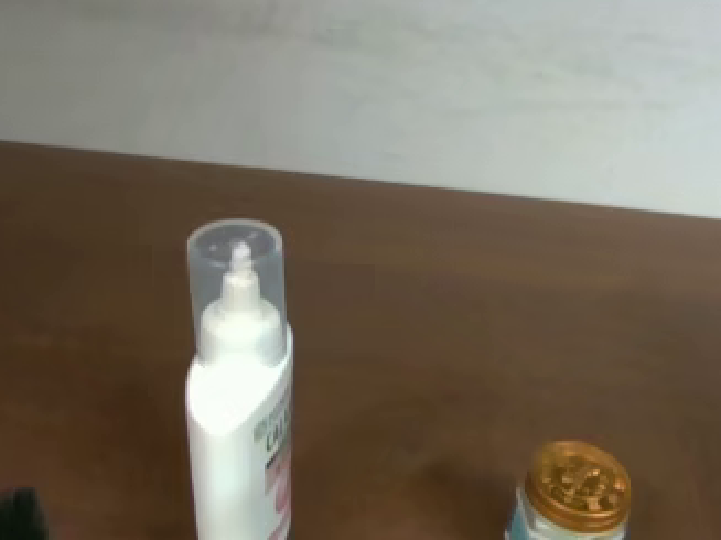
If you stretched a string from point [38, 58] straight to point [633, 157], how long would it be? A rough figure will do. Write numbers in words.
Fifty-two centimetres
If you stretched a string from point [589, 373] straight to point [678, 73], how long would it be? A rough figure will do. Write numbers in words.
Twenty-nine centimetres
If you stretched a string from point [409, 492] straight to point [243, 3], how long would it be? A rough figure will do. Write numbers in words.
Forty-two centimetres
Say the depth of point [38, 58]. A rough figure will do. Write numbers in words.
Sixty-two centimetres
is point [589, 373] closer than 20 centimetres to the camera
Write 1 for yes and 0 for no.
0
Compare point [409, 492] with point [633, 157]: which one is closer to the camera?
Point [409, 492]
